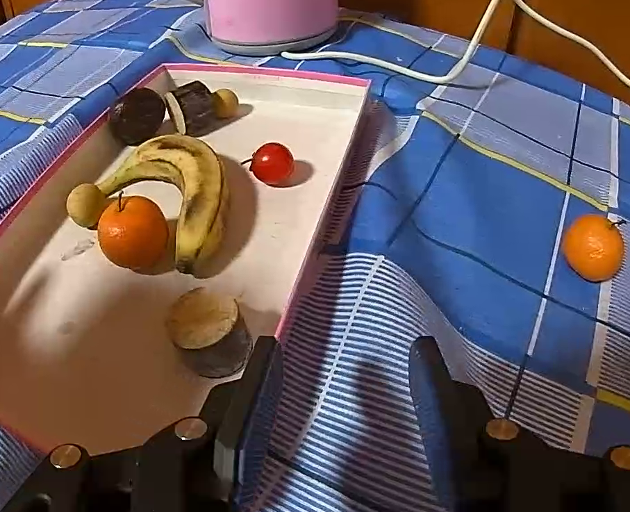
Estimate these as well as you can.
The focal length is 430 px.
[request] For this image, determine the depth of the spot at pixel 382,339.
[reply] I'd estimate 7.0 inches.
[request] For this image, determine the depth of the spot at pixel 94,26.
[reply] I'd estimate 20.9 inches.
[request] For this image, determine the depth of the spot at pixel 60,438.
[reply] I'd estimate 6.3 inches.
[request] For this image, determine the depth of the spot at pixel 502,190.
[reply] I'd estimate 10.7 inches.
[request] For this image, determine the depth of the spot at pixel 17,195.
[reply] I'd estimate 9.7 inches.
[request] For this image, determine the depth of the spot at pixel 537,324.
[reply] I'd estimate 8.1 inches.
